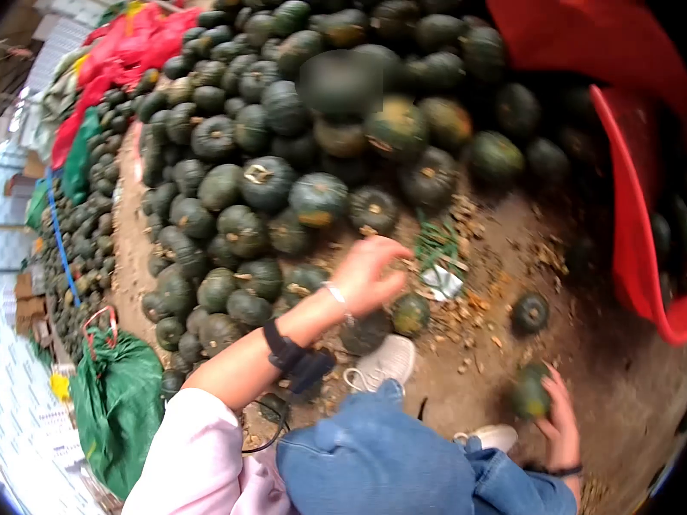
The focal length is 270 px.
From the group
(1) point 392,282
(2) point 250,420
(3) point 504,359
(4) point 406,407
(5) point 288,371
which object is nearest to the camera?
(5) point 288,371

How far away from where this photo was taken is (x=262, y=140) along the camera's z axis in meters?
0.48

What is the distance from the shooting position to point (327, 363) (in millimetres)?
314

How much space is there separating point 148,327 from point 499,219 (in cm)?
118.2

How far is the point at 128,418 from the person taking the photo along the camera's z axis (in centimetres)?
51.0

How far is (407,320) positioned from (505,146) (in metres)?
0.35

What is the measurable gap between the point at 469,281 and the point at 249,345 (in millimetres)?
395

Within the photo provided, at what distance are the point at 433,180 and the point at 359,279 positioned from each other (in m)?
0.24

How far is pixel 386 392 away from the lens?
0.40m

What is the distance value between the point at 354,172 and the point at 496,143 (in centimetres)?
27.5

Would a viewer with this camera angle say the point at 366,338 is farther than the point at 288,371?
Yes

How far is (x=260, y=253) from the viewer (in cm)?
52.5

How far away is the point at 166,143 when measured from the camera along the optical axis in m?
0.56

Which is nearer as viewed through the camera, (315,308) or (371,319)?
(315,308)

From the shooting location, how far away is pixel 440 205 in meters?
0.45

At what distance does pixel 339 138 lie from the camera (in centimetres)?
40.6

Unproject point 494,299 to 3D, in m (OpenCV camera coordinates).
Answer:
(0.289, 0.080, 0.443)

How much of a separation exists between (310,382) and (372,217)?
11.54 inches

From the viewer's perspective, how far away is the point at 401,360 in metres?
0.47

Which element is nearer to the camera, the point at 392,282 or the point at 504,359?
the point at 392,282

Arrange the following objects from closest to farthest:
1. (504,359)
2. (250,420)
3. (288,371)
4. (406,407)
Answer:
(288,371) → (504,359) → (406,407) → (250,420)

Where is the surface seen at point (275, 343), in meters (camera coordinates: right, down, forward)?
(-0.075, 0.097, 0.277)

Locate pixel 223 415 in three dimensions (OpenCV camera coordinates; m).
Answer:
(-0.126, 0.172, 0.226)
